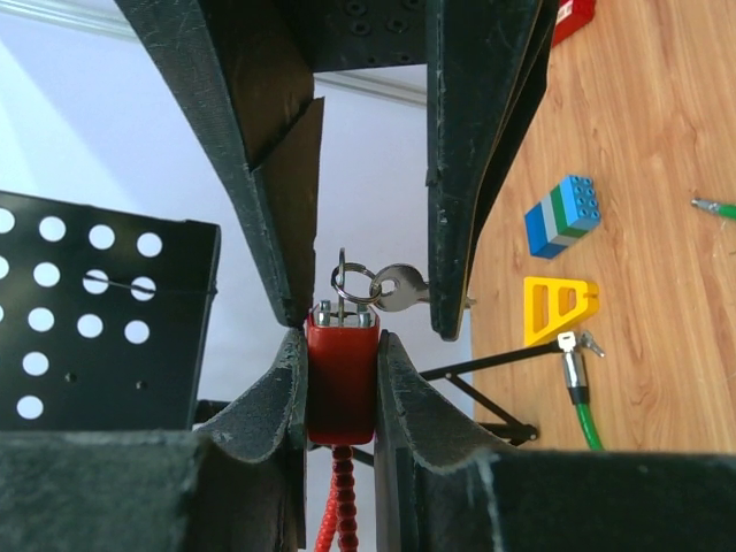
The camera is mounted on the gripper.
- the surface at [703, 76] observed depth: 48 centimeters.
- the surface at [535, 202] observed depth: 72 centimeters.
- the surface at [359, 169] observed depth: 93 centimeters.
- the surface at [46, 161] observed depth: 76 centimeters.
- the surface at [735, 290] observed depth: 42 centimeters.
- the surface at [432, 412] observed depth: 9 centimeters.
